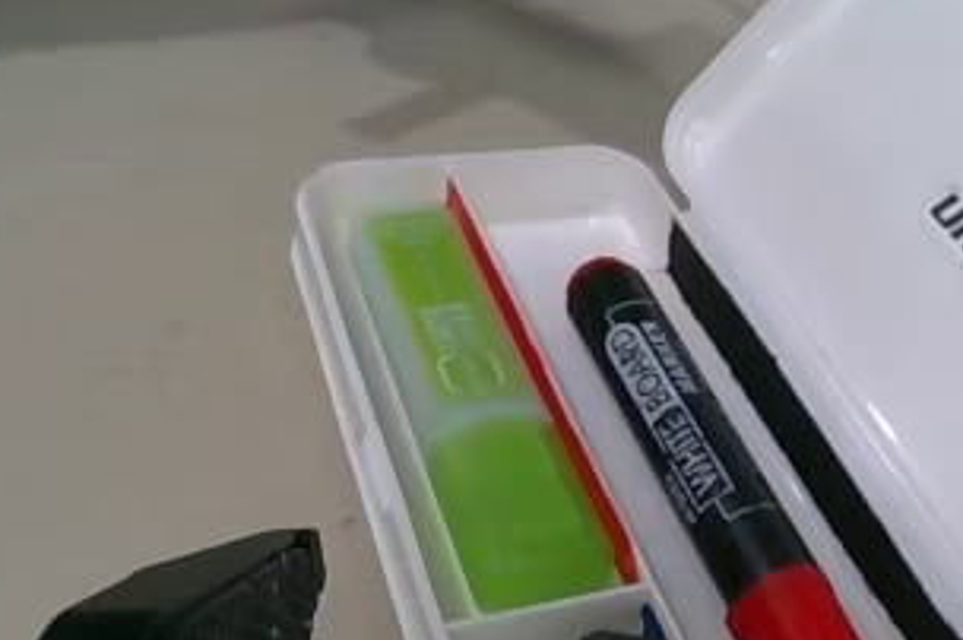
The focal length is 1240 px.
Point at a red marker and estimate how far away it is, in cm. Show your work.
Pixel: (787, 616)
Endpoints: (690, 534), (768, 486)
Apparent size = sqrt((768 - 690)^2 + (534 - 486)^2) = 92 px
Physical size: about 1.8 cm
Distance from the camera = focal length * physical size / apparent size = 1240 * 1.8 / 92 = 24.3 cm
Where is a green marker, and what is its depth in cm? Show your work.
Pixel: (498, 470)
Endpoints: (413, 431), (535, 385)
Apparent size = sqrt((535 - 413)^2 + (431 - 385)^2) = 130 px
Physical size: about 2.7 cm
Distance from the camera = focal length * physical size / apparent size = 1240 * 2.7 / 130 = 25.8 cm
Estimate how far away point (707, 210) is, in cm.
31.0
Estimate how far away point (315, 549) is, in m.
0.101
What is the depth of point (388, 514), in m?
0.235
